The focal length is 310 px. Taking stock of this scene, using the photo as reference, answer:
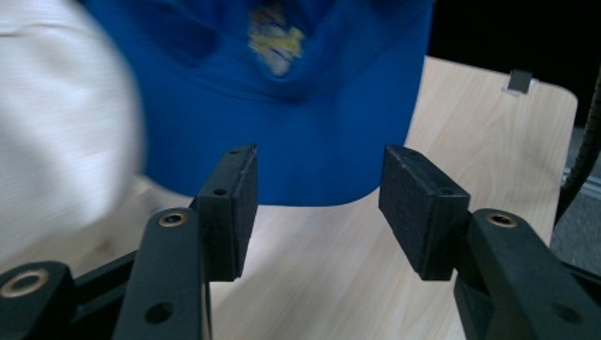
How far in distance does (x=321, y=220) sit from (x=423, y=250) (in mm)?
179

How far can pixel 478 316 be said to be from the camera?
0.205 ft

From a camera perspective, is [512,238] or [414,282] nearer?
[512,238]

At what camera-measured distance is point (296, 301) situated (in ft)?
0.692

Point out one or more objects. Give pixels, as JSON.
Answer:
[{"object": "white cap", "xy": [64, 121]}]

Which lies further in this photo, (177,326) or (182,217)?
(182,217)

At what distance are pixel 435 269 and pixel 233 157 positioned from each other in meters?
0.068

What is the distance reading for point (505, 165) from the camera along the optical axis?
0.925 ft

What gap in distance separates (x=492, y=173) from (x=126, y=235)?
0.305m

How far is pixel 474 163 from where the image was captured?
0.936 ft

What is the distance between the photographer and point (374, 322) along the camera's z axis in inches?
7.77

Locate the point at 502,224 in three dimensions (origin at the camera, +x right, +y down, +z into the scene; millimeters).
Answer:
(45, 12, 68)

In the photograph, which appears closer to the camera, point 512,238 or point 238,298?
point 512,238

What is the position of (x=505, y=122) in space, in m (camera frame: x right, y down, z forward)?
(0.218, -0.050, 0.322)

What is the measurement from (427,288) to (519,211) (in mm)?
109

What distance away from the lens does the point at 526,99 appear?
13.61 inches

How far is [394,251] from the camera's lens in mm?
231

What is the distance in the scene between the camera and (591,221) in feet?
2.865
